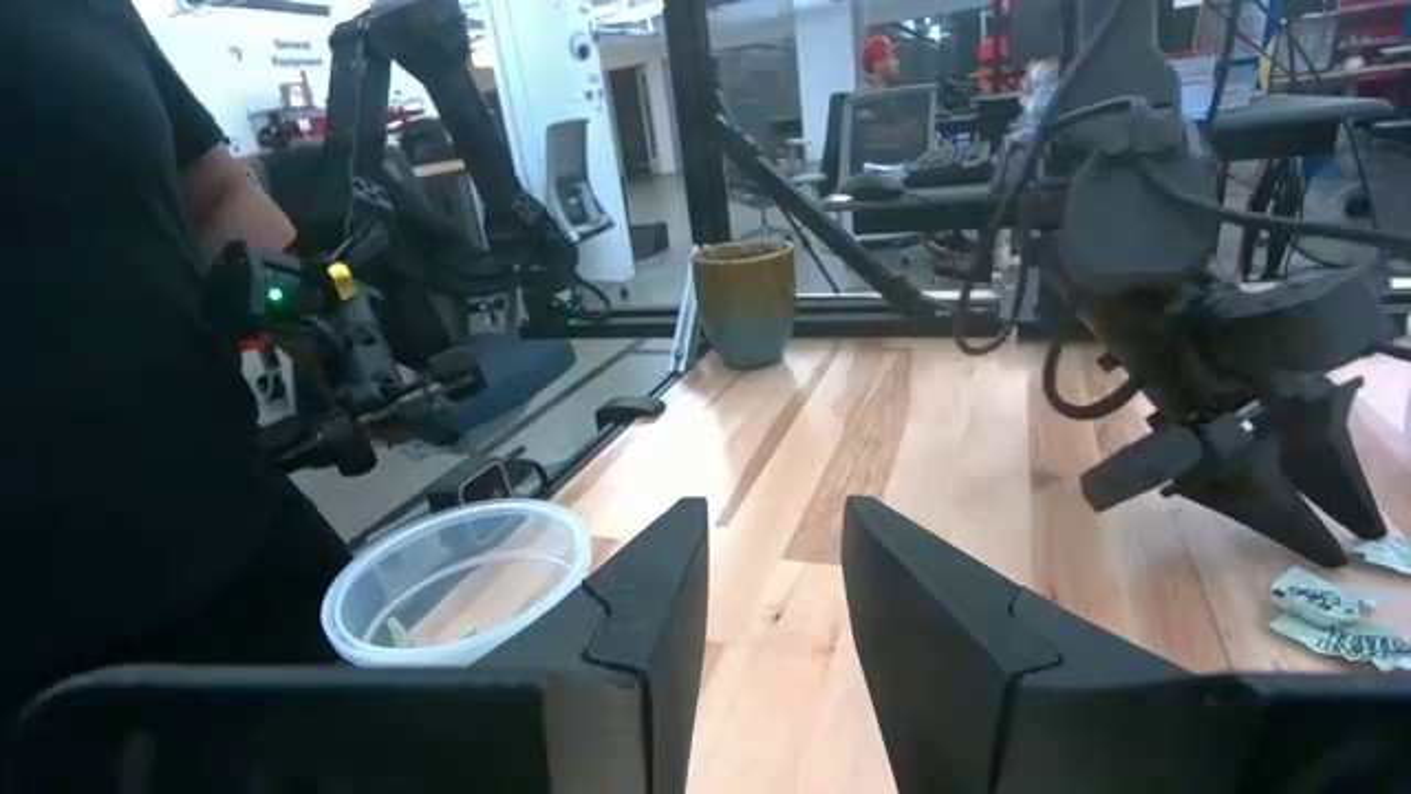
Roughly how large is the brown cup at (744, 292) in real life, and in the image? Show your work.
Actual size ≈ 12.9 cm
Endpoints: (742, 242), (749, 368)
Apparent size = √((749 - 742)² + (368 - 242)²) = 126 px
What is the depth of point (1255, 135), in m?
1.075
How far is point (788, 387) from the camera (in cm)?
66.5
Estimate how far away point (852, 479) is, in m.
0.489
